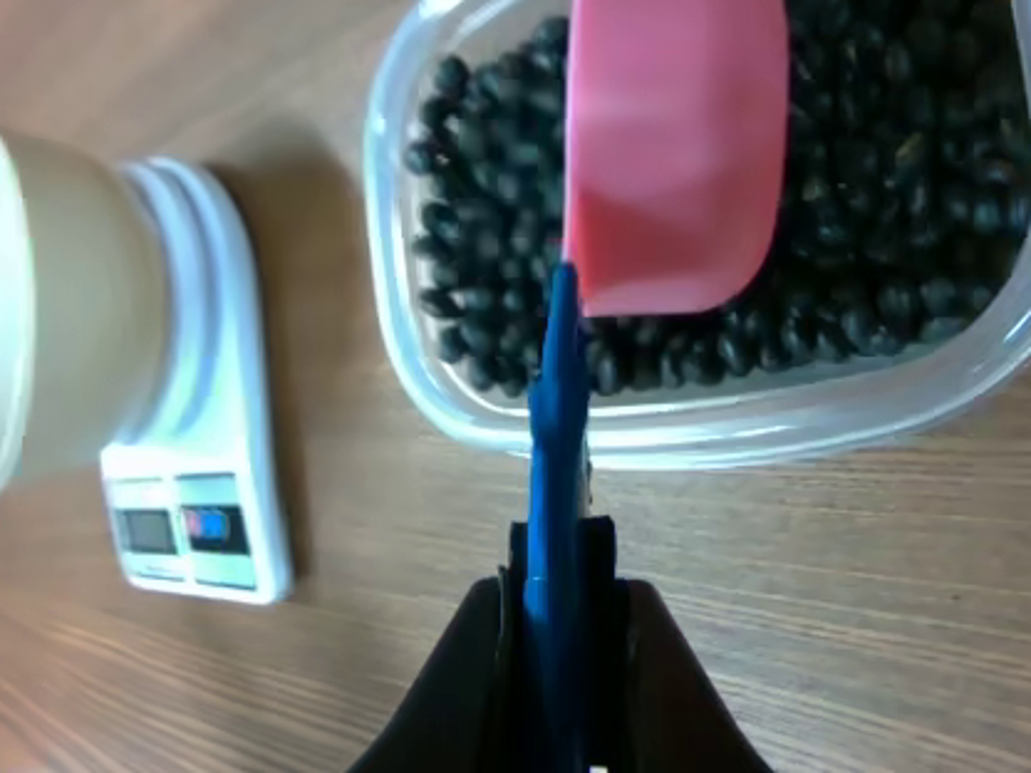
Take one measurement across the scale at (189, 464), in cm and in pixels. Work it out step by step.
Physical size ≈ 21.4 cm
Edge pixels: (152, 159), (205, 596)
Size in pixels = √((205 - 152)² + (596 - 159)²) = 440 px
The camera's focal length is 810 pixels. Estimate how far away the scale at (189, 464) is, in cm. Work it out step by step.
Depth = focal length · physical size / size in pixels = 810 · 21.4 / 440 = 39.4 cm
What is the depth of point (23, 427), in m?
0.305
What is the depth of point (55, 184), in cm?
31.9
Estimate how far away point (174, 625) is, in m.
0.451
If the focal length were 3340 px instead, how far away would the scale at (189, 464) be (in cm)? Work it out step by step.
Depth = focal length · physical size / size in pixels = 3340 · 21.4 / 440 = 162.4 cm
